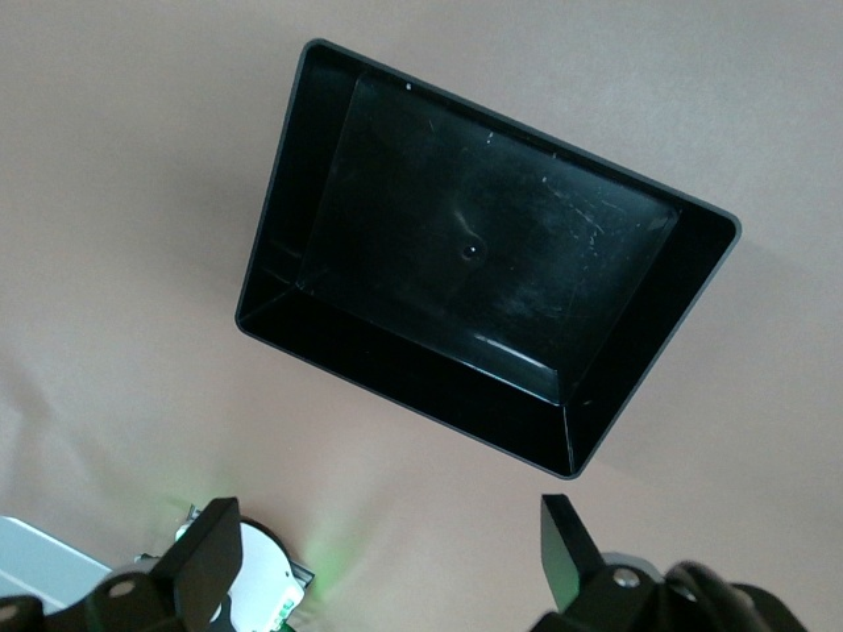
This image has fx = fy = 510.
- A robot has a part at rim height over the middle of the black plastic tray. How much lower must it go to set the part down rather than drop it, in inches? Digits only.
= 3.7
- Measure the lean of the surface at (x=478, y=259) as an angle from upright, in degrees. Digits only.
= 89
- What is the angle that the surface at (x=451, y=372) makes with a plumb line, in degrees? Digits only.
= 5
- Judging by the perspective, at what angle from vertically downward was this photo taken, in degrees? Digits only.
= 24
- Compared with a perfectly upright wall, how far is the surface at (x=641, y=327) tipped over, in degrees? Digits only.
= 3
